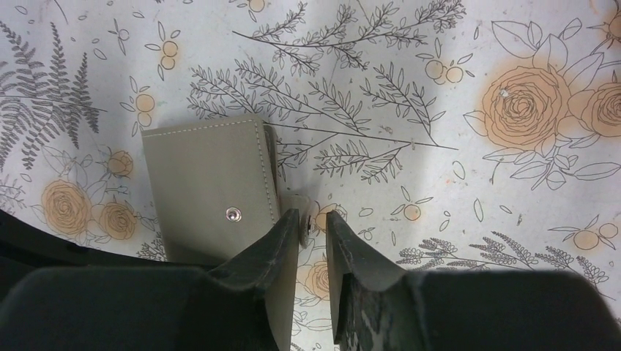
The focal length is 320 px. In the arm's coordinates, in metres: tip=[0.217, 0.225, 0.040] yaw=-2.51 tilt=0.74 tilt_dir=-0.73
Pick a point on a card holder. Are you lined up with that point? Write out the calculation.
Card holder: pixel (208, 157)
Where the gripper would land, going straight down: (323, 201)
Gap right in the image ≈ -0.057 m
Gap up in the image ≈ 0.027 m
Image right, in the arm's axes = (cos(yaw), sin(yaw)) = (cos(-2.51), sin(-2.51)) = (-0.807, -0.590)
Image up, in the arm's axes = (-sin(yaw), cos(yaw)) = (0.590, -0.807)
Move = gap right × image right + gap up × image up = -0.057 × (-0.807, -0.590) + 0.027 × (0.590, -0.807) = (0.062, 0.012) m
New position = tip + move = (0.217, 0.225) + (0.062, 0.012) = (0.279, 0.237) m
Length of the move = √(0.062² + 0.012²) = 0.063 m
Lined up (within 0.02 m)? 0.063 ≥ 0.02, so no
